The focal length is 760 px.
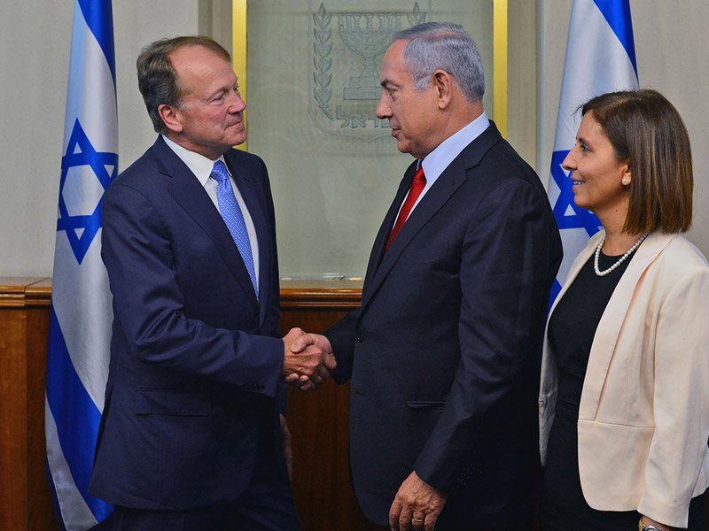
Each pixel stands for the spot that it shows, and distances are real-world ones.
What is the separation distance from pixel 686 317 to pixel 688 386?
0.48 ft

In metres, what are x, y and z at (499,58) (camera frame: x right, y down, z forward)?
(0.71, -1.02, 3.71)

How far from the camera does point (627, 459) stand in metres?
1.70

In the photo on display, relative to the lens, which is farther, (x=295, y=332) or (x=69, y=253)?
(x=69, y=253)

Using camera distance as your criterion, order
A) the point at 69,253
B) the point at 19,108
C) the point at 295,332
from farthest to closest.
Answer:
the point at 19,108, the point at 69,253, the point at 295,332

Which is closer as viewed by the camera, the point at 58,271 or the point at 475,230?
the point at 475,230

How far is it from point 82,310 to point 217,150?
0.92 meters

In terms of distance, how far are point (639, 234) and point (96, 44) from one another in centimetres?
206

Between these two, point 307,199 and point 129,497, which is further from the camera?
point 307,199

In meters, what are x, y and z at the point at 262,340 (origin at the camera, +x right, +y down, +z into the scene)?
(-0.25, 0.20, 2.06)

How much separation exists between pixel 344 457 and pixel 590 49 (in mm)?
1883

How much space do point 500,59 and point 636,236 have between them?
213cm

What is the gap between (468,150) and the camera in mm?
1958

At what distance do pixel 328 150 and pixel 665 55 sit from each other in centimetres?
160

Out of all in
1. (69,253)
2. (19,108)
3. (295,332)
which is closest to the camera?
(295,332)

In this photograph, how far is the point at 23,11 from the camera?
344cm

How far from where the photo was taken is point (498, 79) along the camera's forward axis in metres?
3.72

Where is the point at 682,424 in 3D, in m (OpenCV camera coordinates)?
(0.70, 0.34, 1.62)

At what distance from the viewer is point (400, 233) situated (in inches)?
76.6

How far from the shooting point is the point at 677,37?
10.7 ft

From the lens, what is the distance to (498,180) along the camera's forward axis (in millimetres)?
1852

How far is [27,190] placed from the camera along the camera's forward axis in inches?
137

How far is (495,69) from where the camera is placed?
3.71 metres
